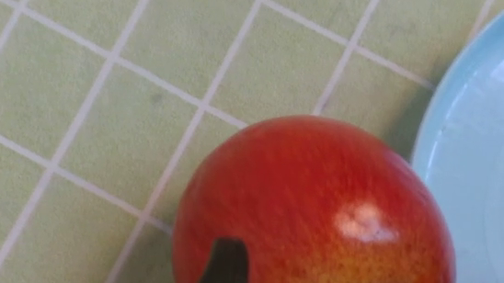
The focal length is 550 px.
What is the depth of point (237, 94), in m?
0.216
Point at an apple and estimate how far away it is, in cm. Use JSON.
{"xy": [319, 230], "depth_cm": 13.6}
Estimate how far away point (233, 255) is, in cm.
10.0
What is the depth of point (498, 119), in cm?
21.0
